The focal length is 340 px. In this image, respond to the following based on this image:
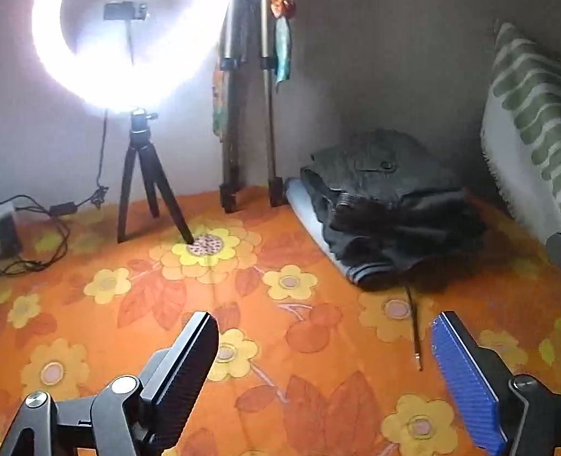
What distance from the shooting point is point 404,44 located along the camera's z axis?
555 mm

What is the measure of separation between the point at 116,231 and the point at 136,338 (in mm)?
246

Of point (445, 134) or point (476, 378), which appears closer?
point (476, 378)

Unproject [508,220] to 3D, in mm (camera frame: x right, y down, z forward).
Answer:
(440, -15, 548)

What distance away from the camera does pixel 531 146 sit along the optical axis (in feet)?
1.76

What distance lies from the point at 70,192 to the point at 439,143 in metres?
0.78

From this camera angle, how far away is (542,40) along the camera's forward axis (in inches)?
22.72

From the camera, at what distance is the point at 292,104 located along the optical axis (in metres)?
0.58

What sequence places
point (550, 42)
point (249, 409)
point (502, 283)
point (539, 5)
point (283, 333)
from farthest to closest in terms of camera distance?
point (550, 42) → point (539, 5) → point (502, 283) → point (283, 333) → point (249, 409)

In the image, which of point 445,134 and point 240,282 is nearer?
point 240,282

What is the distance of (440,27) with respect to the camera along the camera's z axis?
0.54 meters

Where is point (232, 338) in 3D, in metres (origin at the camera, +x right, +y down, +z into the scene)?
(-0.052, 0.115, 0.338)

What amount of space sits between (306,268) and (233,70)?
0.981ft

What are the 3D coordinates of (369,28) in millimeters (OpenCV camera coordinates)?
(153, -369, 529)

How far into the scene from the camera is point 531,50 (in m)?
0.50

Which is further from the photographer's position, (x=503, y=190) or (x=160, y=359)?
(x=503, y=190)

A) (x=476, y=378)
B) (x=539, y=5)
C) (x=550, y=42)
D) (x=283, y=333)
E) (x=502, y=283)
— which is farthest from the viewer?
(x=550, y=42)

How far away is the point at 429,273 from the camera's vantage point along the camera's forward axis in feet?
1.38

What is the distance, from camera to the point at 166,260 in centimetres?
45.2

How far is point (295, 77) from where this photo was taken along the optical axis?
1.826 ft

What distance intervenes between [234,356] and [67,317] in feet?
0.73

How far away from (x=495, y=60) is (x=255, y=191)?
1.960 ft

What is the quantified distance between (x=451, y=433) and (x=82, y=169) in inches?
25.64
